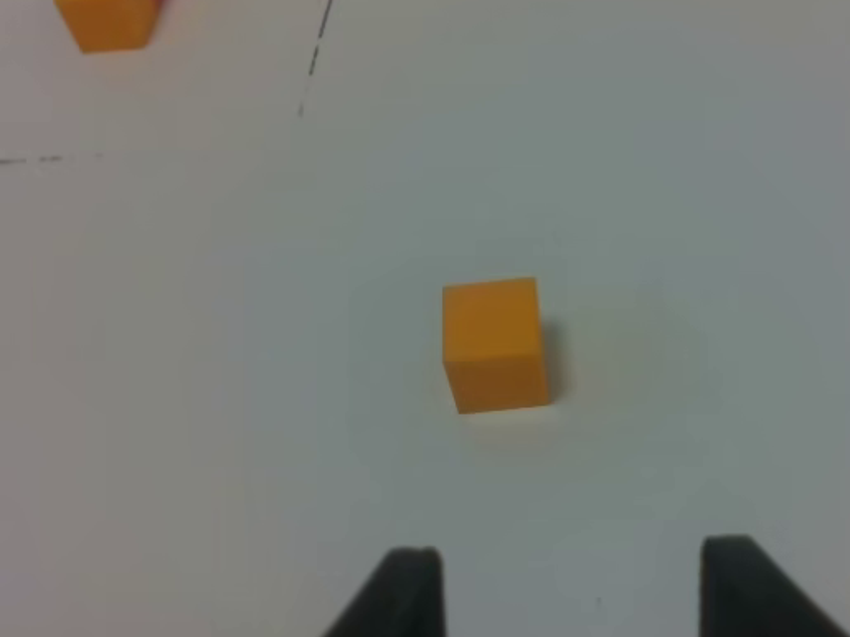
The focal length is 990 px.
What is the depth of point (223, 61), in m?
0.597
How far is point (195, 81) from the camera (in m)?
0.588
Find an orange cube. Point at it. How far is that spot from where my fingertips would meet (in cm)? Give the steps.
Where the fingertips would meet: at (563, 596), depth: about 12.0 cm
Orange cube: at (492, 344), depth: about 39.0 cm
Ahead = object depth - fingertip depth = 39.0 - 12.0 = 27.0 cm
Right of the fingertips: about -1.7 cm
Down from the fingertips: about -3.0 cm
Straight-line distance = sqrt(ahead^2 + right^2 + down^2) = sqrt(27.0^2 + (-1.7)^2 + (-3.0)^2) = 27.2 cm
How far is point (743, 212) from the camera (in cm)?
47.7
